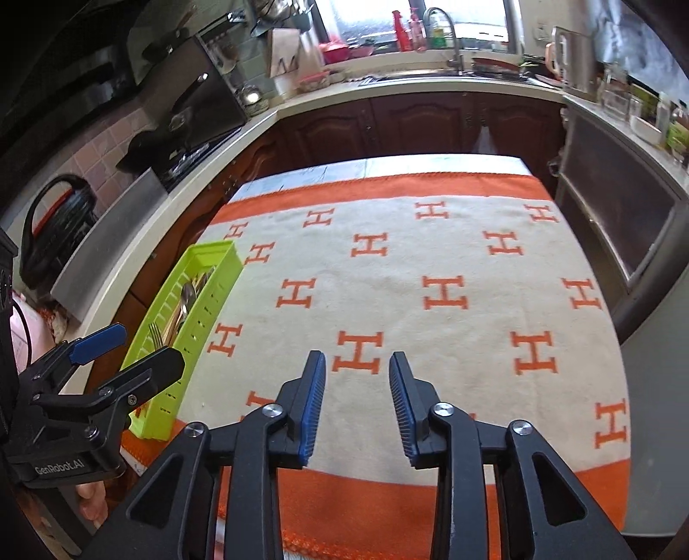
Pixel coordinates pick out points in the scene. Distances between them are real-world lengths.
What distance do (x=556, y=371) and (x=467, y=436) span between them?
198 millimetres

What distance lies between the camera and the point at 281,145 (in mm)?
869

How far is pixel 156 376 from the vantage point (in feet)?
0.310

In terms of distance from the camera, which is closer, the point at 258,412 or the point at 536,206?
the point at 258,412

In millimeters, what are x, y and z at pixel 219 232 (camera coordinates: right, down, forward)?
(-275, -127, 468)

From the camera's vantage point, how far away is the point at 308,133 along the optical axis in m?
0.859

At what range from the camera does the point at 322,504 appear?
0.554ft

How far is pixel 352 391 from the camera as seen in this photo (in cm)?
22.9

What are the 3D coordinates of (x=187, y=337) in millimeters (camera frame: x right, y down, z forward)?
(-207, 51, 273)

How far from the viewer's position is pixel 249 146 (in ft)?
2.247

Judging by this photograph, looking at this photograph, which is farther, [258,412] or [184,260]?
[184,260]

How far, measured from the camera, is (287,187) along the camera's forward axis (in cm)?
51.3

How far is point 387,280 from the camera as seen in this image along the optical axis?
0.298 meters

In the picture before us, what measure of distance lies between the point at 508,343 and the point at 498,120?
2.910 ft

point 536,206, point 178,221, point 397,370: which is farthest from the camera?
point 178,221

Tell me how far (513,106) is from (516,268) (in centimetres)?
80.7

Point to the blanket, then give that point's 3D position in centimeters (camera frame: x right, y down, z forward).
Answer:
(430, 310), at (7.6, 1.5, 26.2)

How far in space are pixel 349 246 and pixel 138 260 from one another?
39.6cm
